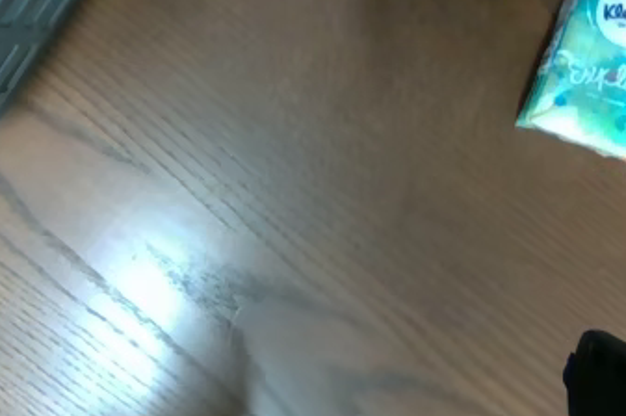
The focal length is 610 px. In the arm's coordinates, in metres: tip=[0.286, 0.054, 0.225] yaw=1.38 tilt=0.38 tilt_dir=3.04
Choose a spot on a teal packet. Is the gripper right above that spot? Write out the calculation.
Teal packet: at (619, 34)
Where the gripper would land: (283, 185)
Error right in the picture ≈ 0.157 m
Error up in the picture ≈ 0.077 m
Picture right, in the arm's axes = (cos(yaw), sin(yaw)) = (cos(1.38), sin(1.38)) = (0.190, 0.982)
Picture up, in the arm's axes = (-sin(yaw), cos(yaw)) = (-0.982, 0.190)
Move = error right × picture right + error up × picture up = 0.157 × (0.190, 0.982) + 0.077 × (-0.982, 0.190) = (-0.046, 0.169) m
Goal = tip + move = (0.286, 0.054) + (-0.046, 0.169) = (0.240, 0.223) m
Distance to move = √((-0.046)² + 0.169²) = 0.175 m
Lined up (within 0.02 m)? 0.175 ≥ 0.02, so no
